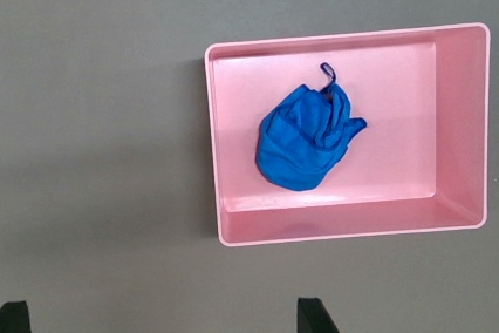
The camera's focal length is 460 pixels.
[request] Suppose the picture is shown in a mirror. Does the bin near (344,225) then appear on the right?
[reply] no
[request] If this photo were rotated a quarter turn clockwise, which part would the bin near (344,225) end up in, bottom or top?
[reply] bottom
